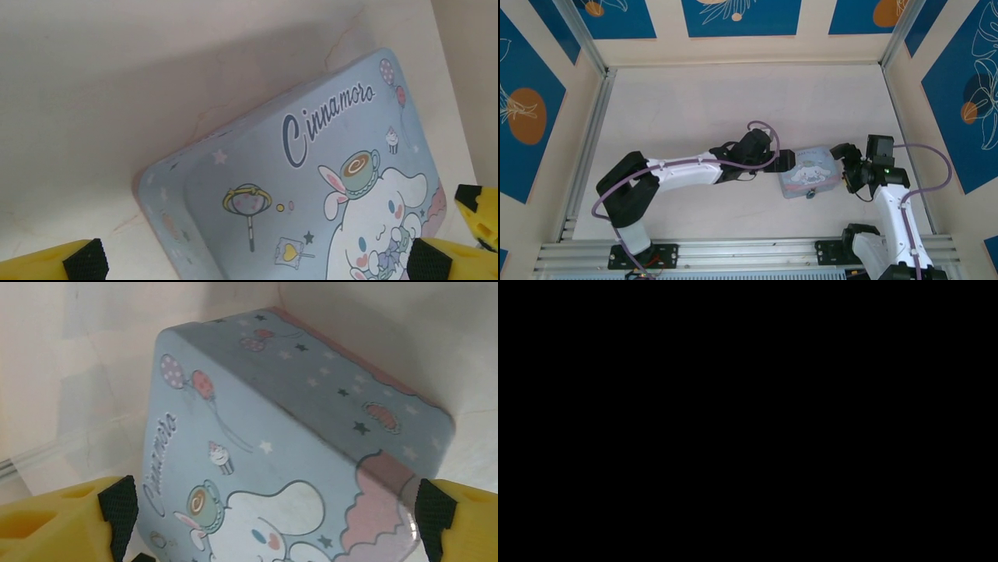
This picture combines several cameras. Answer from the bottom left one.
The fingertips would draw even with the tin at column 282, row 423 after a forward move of 3.2 cm.
